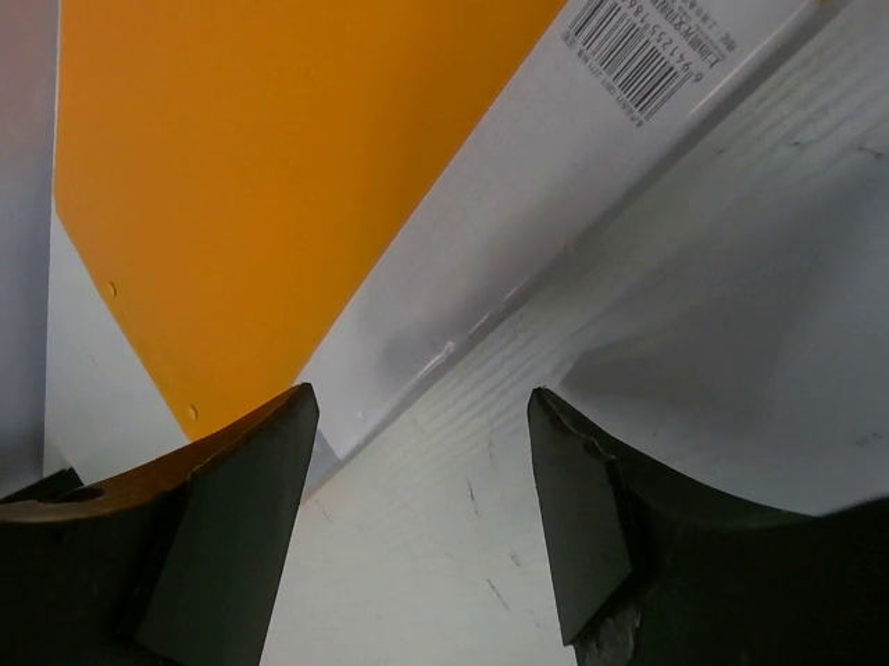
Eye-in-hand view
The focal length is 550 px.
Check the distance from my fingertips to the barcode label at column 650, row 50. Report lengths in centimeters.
Around 9.7 cm, I'd say.
